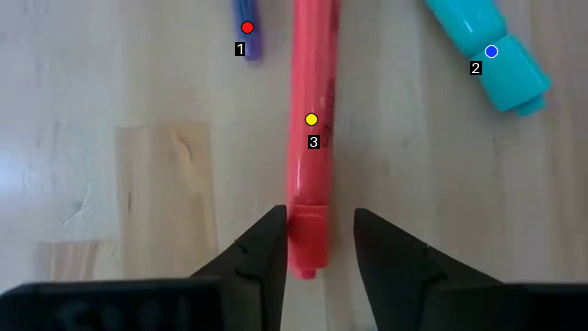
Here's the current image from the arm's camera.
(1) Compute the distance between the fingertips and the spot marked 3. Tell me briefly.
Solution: approx 1.4 inches
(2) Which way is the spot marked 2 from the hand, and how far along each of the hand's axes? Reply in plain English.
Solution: 2.2 inches to the right, 2.3 inches up and 0.5 inches forward to reach the spot marked 2.
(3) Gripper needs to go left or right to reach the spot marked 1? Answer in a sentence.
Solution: I'd say left.
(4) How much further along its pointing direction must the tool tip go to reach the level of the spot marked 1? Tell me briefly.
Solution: Approx. 1.2 inches.
